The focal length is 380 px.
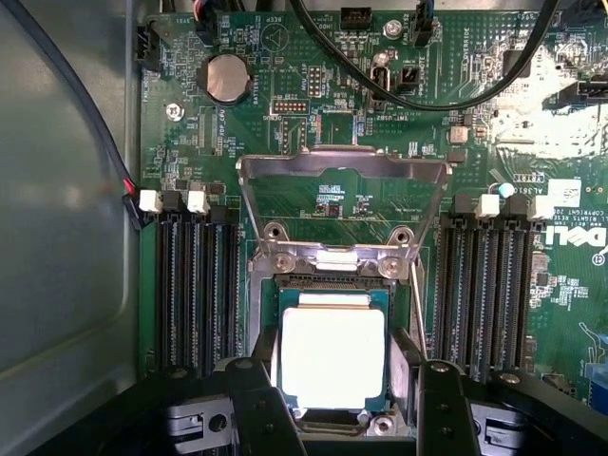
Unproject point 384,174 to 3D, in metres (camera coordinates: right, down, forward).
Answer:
(0.023, -0.016, 0.106)

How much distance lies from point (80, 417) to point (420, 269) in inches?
5.83

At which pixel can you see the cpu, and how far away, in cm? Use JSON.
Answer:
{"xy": [332, 355], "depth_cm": 14.7}

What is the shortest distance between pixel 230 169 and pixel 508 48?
0.420 feet

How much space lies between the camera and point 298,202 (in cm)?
16.5

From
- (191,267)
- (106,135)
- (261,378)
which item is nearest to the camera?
(261,378)

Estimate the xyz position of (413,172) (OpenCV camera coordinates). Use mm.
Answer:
(31, -17, 106)

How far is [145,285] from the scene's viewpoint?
0.17 meters

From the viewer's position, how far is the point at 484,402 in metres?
0.09

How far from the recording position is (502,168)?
15.7 cm

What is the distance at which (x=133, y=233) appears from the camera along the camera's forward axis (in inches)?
6.58

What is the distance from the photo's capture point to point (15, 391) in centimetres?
11.1

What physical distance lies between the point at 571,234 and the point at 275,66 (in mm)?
145

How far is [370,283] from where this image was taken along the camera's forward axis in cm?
15.9

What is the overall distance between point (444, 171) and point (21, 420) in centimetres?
14.7

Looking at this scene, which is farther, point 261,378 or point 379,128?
point 379,128

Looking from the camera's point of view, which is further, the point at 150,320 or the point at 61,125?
the point at 150,320

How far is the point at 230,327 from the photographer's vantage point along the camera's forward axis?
0.551 feet

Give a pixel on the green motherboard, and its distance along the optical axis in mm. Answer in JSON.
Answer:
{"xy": [313, 113], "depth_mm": 162}
